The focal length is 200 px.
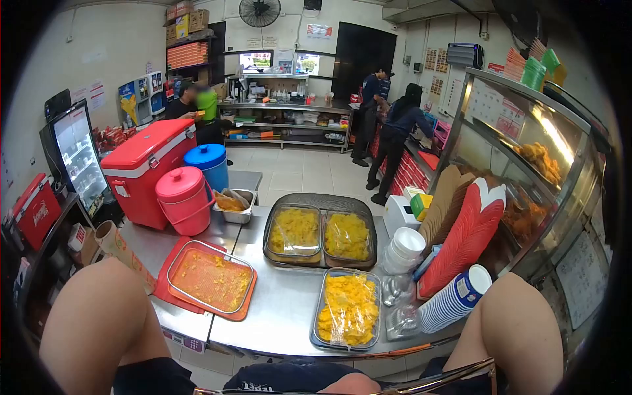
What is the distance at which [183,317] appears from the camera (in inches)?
20.28

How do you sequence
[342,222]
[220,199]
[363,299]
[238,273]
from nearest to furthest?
1. [363,299]
2. [238,273]
3. [220,199]
4. [342,222]

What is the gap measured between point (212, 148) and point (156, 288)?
2.216 feet

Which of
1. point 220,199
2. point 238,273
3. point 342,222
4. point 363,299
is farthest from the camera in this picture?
point 342,222

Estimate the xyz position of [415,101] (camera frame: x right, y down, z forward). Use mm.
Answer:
(1082, -988, 1674)

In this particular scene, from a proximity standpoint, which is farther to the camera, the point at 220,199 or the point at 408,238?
the point at 220,199

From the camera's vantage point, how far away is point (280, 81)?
308.1cm

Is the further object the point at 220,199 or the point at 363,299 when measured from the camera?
the point at 220,199

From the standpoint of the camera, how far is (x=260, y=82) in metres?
3.116

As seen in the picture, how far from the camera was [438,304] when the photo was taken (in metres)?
0.496

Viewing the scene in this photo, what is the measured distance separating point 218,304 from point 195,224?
0.394 metres

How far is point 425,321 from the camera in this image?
528 millimetres

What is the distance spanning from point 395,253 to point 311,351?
1.502 ft

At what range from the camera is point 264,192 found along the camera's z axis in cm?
236.4

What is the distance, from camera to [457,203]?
0.526 meters

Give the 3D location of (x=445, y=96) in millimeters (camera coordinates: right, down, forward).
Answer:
(1706, -1283, 1857)

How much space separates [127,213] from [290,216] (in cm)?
80.3

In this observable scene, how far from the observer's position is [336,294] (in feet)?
2.047

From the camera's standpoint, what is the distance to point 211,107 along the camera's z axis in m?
2.509

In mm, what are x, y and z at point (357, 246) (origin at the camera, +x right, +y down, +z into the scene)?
(196, 190, 784)

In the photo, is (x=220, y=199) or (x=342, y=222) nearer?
(x=220, y=199)

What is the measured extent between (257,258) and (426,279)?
0.668m

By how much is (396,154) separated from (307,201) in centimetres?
134.2
